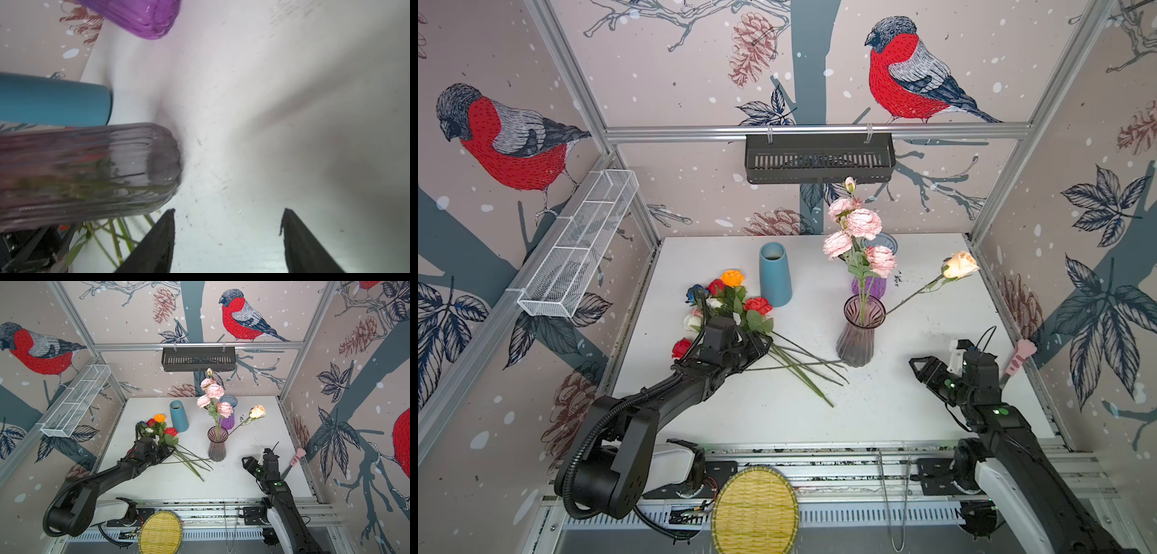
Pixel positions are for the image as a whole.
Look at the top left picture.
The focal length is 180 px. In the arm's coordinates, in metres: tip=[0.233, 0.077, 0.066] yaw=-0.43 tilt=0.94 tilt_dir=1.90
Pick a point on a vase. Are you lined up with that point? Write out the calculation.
Vase: pixel (87, 170)
Spot straight below the gripper: (276, 197)
Gap right in the image ≈ -0.140 m
Gap up in the image ≈ 0.016 m
Image right, in the arm's axes = (cos(yaw), sin(yaw)) = (cos(-0.43), sin(-0.43)) = (0.909, -0.417)
Image up, in the arm's axes = (-sin(yaw), cos(yaw)) = (0.417, 0.909)
Move = gap right · image right + gap up · image up = -0.140 · (0.909, -0.417) + 0.016 · (0.417, 0.909) = (-0.121, 0.073) m
Target = tip + move = (0.233, 0.077) + (-0.121, 0.073) = (0.112, 0.150) m
Length of the move = √((-0.121)² + 0.073²) = 0.141 m
Lined up (within 0.02 m)? 0.141 ≥ 0.02, so no
